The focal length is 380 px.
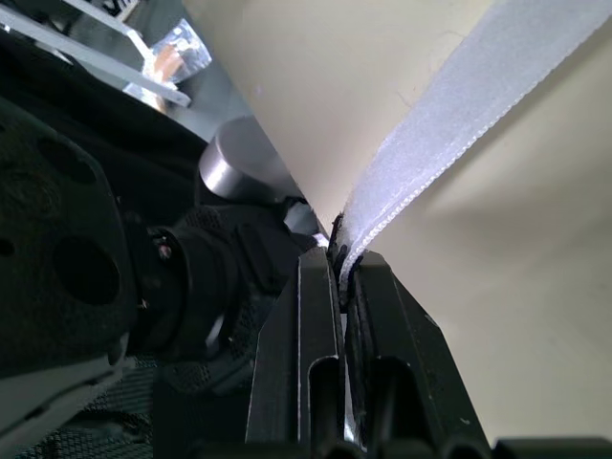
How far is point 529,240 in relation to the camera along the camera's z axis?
0.351 feet

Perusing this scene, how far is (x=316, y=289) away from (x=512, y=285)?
68 millimetres

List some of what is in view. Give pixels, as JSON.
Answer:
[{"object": "white strap", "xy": [450, 123]}]

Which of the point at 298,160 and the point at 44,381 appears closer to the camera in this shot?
the point at 44,381

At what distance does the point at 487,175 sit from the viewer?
0.12 metres

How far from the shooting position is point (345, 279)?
0.08 metres

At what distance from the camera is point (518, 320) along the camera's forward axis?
0.11 meters

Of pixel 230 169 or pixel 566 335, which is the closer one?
pixel 566 335

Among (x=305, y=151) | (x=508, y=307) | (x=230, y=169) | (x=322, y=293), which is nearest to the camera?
(x=322, y=293)

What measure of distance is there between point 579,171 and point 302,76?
123mm

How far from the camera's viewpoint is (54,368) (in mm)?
95

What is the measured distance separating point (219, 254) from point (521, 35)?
151 millimetres

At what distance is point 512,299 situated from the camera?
10.8 centimetres

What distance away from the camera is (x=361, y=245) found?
3.13 inches

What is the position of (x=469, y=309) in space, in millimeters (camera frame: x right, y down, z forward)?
(50, 23, 114)

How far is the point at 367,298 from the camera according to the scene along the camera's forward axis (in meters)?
0.07

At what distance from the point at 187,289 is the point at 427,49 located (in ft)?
0.45

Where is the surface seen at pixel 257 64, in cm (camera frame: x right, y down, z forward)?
(-2.6, -9.2, 19.8)
